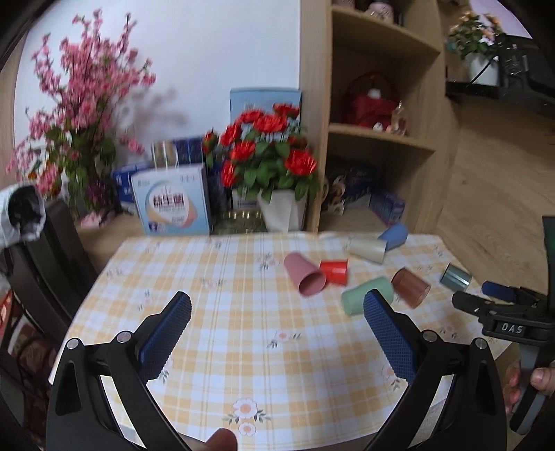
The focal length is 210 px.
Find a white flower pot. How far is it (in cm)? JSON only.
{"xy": [284, 213], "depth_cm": 63.9}
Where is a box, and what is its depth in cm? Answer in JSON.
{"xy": [172, 198], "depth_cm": 66.1}
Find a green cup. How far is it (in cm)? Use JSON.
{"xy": [351, 298], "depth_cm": 40.0}
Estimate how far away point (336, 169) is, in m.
0.781
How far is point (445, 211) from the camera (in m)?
0.646
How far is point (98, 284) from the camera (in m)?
0.439
